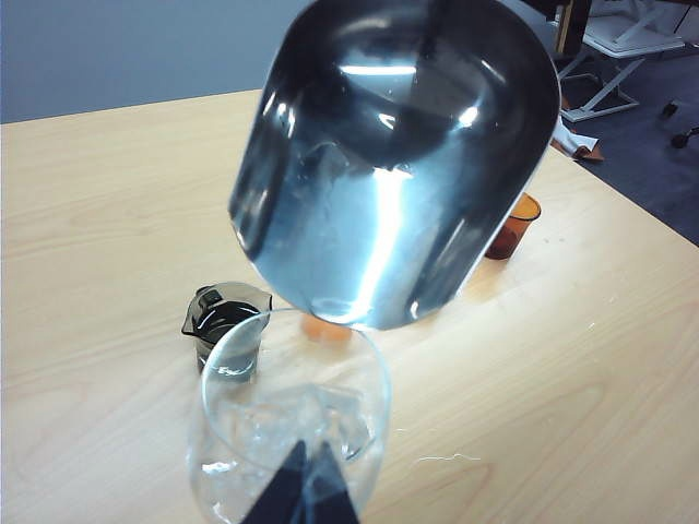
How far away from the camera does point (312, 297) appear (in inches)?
7.18

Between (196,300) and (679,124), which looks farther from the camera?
(679,124)

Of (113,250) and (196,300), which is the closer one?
(196,300)

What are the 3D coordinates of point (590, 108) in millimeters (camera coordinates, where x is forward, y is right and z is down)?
(2865, 1330, -890)

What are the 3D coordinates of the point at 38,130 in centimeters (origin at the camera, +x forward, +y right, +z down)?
(56.3, -36.2, -15.1)

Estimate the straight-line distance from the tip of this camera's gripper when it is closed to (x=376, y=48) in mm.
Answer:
185

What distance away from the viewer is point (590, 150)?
2391mm

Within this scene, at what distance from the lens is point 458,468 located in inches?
14.63

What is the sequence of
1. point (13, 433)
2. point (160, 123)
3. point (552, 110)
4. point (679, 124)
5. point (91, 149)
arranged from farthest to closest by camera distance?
point (679, 124), point (160, 123), point (91, 149), point (13, 433), point (552, 110)

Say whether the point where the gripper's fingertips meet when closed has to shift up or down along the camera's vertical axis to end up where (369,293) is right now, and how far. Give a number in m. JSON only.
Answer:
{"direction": "up", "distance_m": 0.027}

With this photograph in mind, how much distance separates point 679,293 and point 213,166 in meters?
0.56

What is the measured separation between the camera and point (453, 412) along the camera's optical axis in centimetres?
40.5

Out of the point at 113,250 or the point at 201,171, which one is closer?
the point at 113,250

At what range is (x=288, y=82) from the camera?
0.21m

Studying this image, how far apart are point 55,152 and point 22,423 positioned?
324 mm

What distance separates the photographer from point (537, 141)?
8.41 inches

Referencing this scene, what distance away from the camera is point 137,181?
1.746ft

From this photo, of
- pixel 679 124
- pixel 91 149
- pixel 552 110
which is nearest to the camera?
pixel 552 110

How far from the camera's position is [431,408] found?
0.40 metres

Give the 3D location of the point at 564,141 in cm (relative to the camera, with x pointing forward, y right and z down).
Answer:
(245.2, 101.0, -60.1)

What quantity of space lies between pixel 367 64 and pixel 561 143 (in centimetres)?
248.9

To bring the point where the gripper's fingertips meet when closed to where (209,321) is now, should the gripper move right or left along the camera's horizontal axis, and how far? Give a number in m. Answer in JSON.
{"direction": "left", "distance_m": 0.101}

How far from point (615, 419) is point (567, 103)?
113.87 inches

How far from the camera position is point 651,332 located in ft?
1.70

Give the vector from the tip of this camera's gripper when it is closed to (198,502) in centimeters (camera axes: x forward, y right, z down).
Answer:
(22.7, -9.4, 11.7)

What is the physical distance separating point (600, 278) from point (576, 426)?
20.9 centimetres

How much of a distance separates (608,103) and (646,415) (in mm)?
3081
